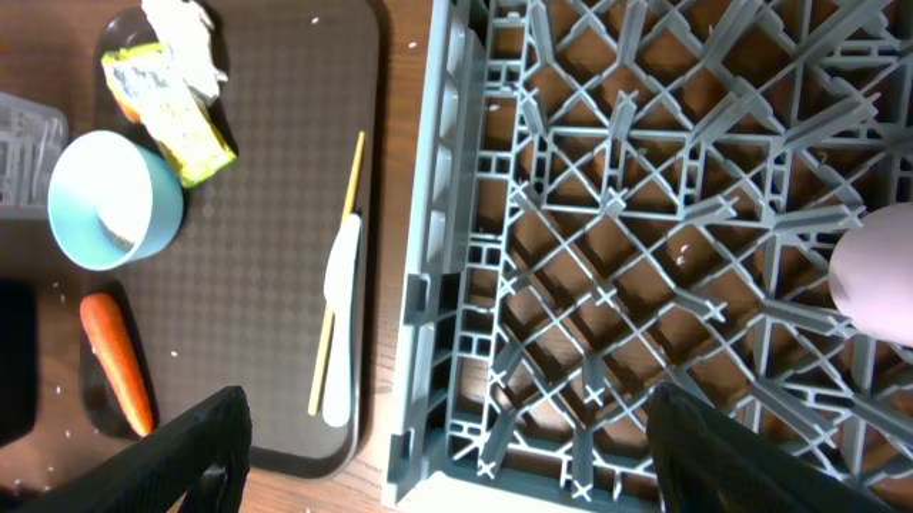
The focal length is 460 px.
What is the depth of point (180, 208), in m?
0.420
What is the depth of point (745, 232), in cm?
30.1
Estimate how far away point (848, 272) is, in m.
0.243
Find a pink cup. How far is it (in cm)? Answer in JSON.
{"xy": [878, 271], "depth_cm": 22.7}
